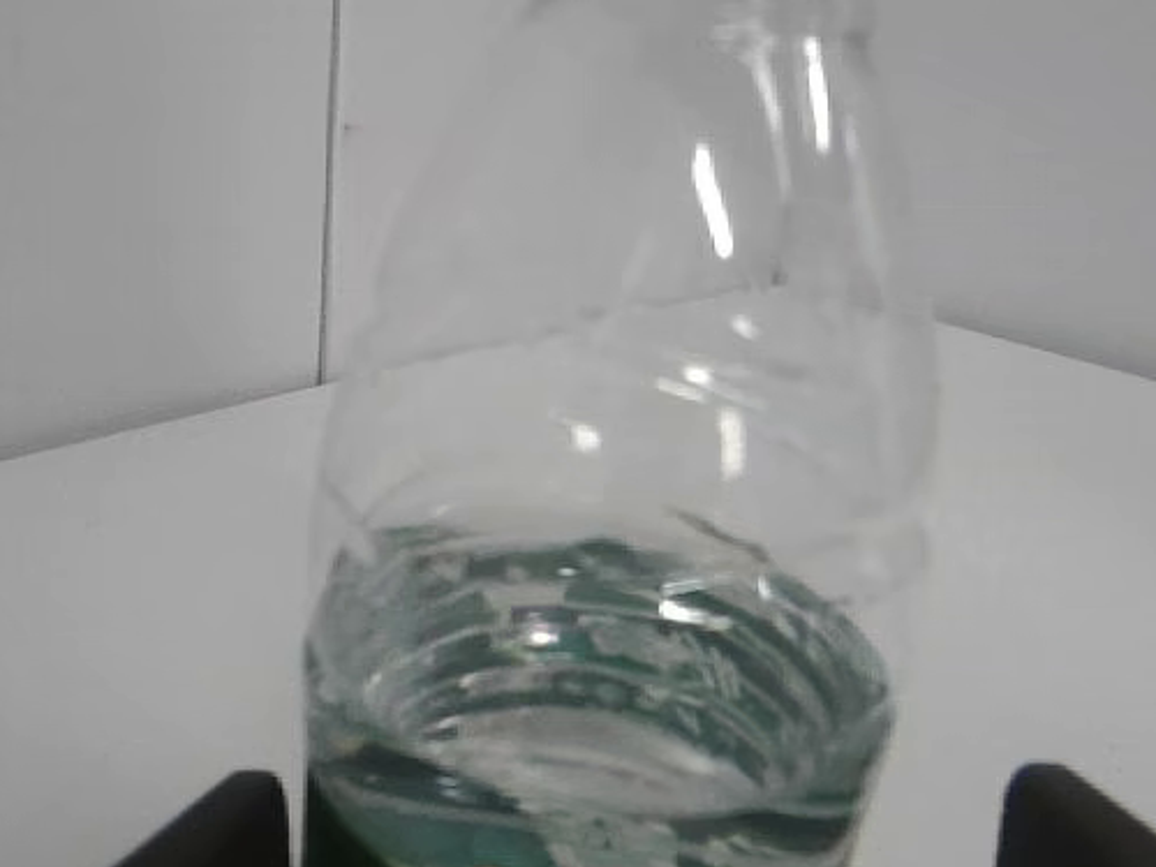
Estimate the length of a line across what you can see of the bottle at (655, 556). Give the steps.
Physical size ≈ 18.6 cm
Endpoints: (317, 549), (918, 562)
Size in pixels = √((918 − 317)² + (562 − 549)²) = 601 px
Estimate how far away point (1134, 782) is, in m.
0.269
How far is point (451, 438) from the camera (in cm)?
40.1
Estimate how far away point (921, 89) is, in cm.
64.0
